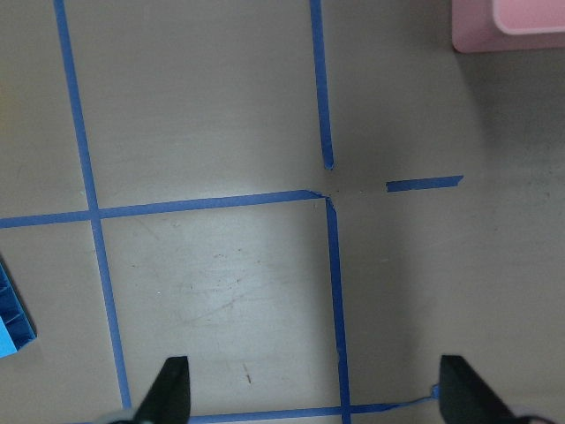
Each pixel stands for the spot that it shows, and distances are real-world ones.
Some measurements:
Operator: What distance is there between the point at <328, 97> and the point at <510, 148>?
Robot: 18.2 centimeters.
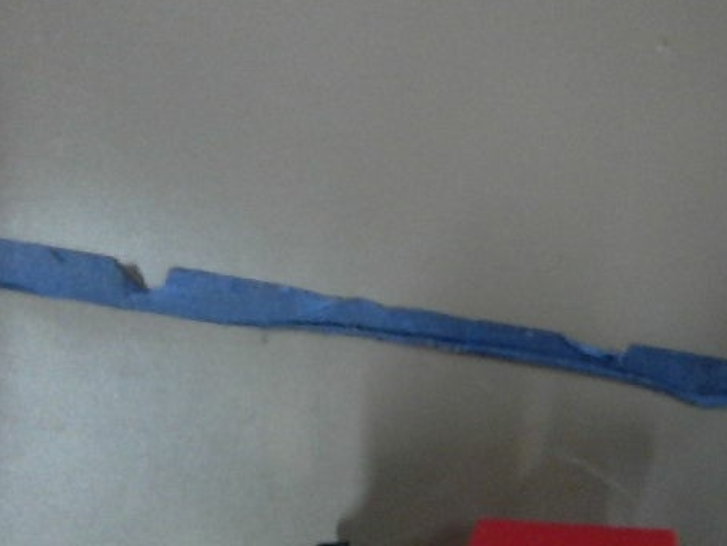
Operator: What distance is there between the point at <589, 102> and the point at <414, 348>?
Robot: 5.6 centimeters.
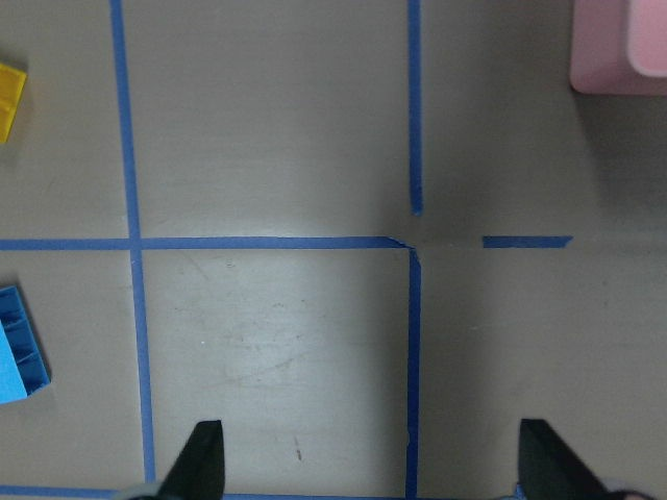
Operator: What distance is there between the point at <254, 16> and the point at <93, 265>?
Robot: 24.0 centimeters.
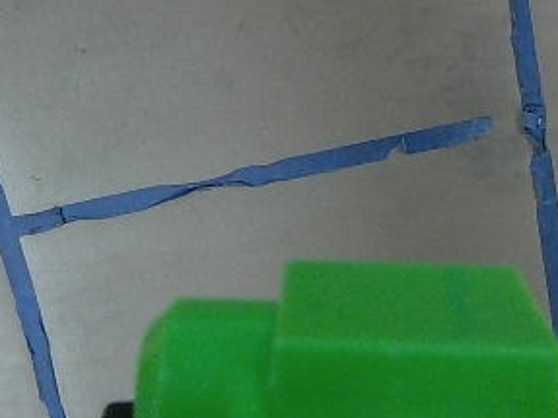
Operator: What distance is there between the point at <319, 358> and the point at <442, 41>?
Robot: 27.9 centimeters.
